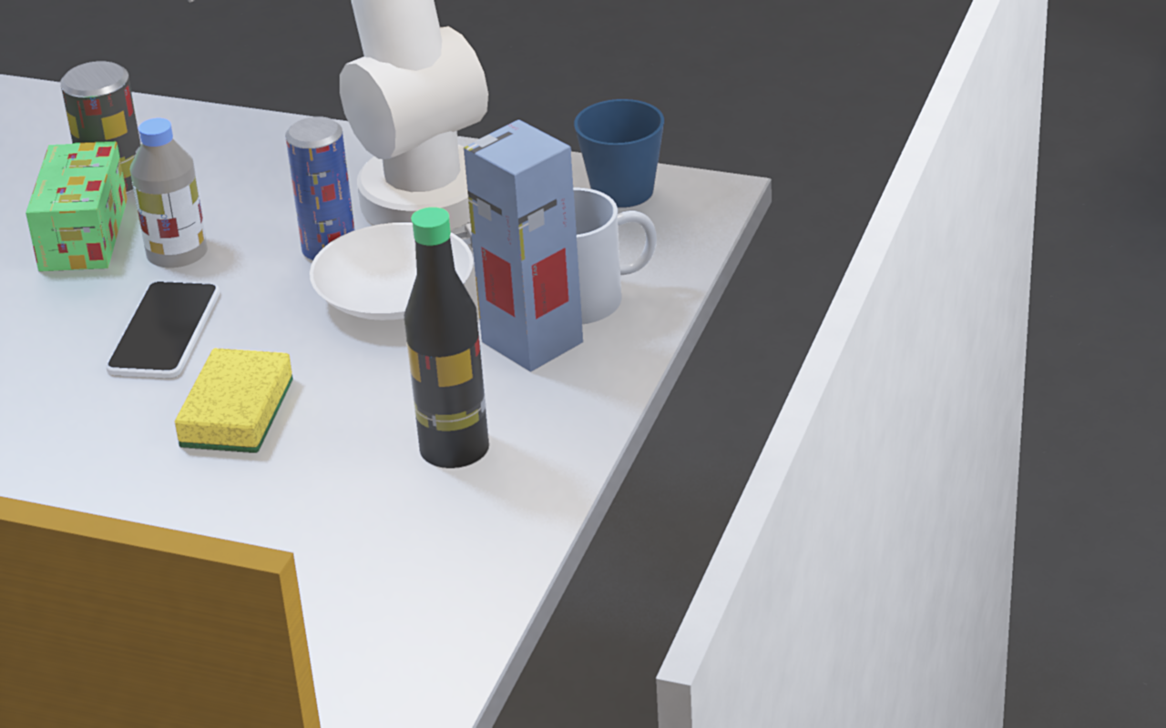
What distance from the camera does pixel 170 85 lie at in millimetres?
4098

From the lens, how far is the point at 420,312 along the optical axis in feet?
6.622

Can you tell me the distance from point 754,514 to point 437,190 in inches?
38.08

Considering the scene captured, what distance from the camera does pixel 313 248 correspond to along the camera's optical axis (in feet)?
7.723

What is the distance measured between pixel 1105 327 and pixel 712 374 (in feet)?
1.779

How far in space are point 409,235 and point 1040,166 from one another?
64.74 inches

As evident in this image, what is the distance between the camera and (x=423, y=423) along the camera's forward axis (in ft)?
6.835

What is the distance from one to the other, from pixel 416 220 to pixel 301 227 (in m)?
0.389

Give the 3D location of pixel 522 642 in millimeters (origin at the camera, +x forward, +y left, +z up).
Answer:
(1924, 47, -215)

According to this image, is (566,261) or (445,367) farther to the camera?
(566,261)

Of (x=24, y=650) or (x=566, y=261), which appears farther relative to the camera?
(x=566, y=261)

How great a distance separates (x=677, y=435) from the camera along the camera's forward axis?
10.699ft

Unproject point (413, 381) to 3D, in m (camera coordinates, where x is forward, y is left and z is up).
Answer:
(2.068, 0.140, -0.015)

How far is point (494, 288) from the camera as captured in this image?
2.190 metres

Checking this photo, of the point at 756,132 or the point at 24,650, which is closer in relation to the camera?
the point at 24,650

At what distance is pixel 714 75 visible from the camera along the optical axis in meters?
4.029

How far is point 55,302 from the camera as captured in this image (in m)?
2.336
